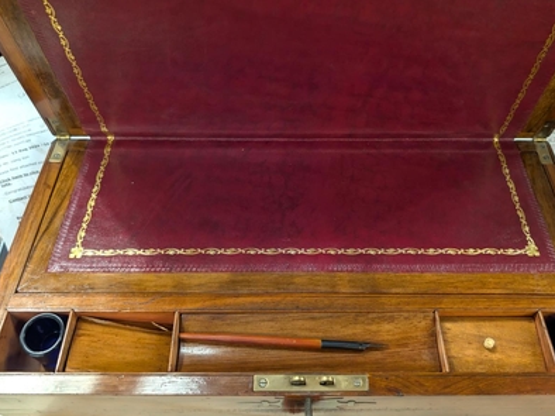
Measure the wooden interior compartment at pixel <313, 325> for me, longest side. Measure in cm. I'd put the wooden interior compartment at pixel <313, 325> at 16.7 cm.
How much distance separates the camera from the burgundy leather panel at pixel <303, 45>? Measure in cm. It's 55.2 cm away.
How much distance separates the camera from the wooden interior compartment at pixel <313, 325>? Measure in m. Depth: 0.547 m.
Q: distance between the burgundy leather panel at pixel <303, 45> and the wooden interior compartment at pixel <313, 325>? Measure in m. That's roughly 0.185 m.
